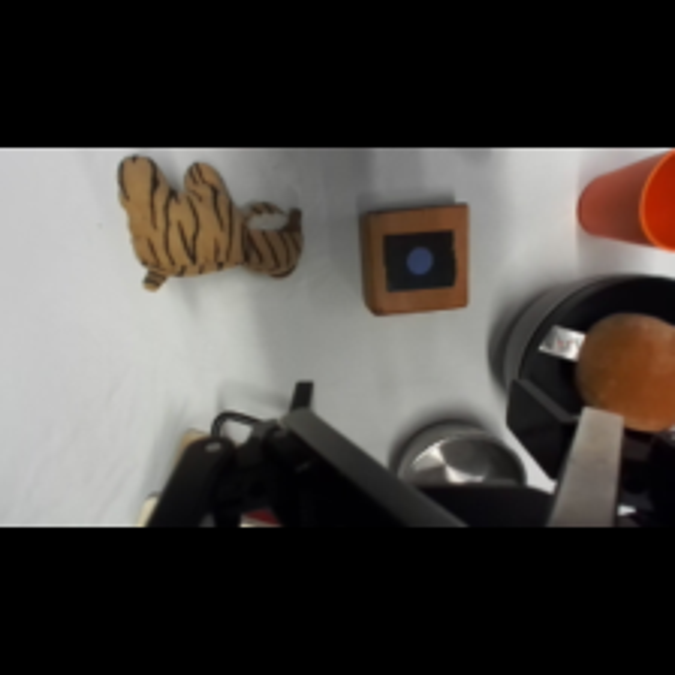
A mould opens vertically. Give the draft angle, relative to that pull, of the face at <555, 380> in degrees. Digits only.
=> 87
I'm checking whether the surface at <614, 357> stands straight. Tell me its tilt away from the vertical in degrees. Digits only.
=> 22
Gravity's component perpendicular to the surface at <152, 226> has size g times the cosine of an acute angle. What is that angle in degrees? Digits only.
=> 5
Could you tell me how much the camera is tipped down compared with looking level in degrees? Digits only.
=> 74
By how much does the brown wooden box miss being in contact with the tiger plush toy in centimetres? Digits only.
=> 5.1
